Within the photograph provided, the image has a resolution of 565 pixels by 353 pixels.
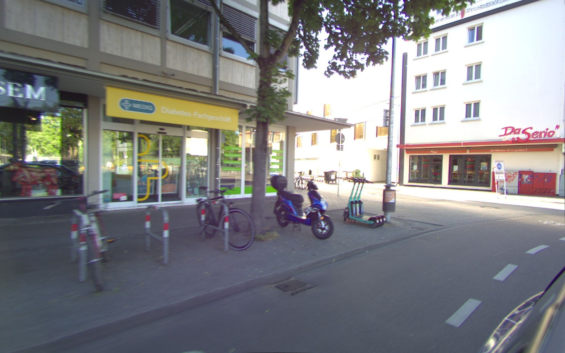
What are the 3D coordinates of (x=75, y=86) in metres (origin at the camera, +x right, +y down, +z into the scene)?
(-4.92, -2.01, 7.07)

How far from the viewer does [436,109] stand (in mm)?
24807

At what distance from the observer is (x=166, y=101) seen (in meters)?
7.40

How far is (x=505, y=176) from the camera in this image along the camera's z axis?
67.8ft

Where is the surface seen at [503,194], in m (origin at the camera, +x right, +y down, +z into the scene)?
(14.11, 1.26, 18.33)

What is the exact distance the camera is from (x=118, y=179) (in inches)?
422

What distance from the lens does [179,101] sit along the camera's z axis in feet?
25.1

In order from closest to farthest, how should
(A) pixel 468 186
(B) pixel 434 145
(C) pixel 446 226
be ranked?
(C) pixel 446 226 → (A) pixel 468 186 → (B) pixel 434 145

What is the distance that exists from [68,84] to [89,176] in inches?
89.0

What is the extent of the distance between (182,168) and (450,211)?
9062mm

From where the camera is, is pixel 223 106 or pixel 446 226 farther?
pixel 223 106

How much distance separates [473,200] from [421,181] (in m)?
11.3

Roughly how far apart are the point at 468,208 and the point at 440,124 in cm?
1548

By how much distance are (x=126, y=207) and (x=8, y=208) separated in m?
2.48

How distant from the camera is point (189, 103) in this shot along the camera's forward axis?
780 cm

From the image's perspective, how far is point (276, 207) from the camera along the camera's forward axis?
278 inches

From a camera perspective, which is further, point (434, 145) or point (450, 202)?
point (434, 145)

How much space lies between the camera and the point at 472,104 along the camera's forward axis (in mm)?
22823

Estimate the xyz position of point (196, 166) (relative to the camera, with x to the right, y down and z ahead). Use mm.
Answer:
(-2957, -217, 10525)

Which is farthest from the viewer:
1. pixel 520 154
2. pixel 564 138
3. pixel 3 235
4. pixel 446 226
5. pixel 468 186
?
pixel 468 186

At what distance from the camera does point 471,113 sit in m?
22.9

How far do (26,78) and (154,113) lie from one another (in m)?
2.43

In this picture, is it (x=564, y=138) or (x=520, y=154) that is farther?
(x=520, y=154)
